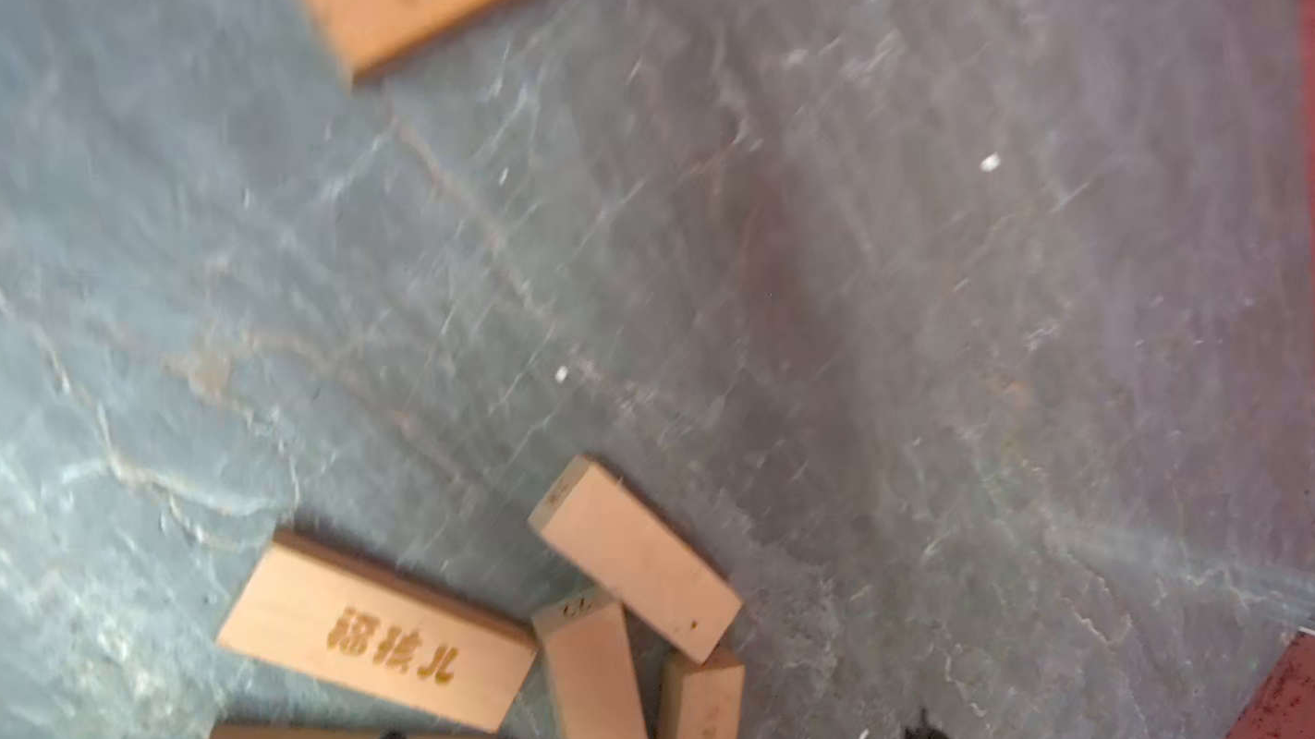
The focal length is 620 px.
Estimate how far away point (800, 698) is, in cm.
25.1
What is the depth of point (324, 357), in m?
0.156
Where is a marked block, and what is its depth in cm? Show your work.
Location: (324, 614)
Endpoints: (245, 586), (520, 685)
Apparent size = √((520 - 245)² + (685 - 586)²) = 292 px
True size ≈ 7.4 cm
Distance = focal length · true size / apparent size = 620 · 7.4 / 292 = 15.7 cm
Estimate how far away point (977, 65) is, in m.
0.249
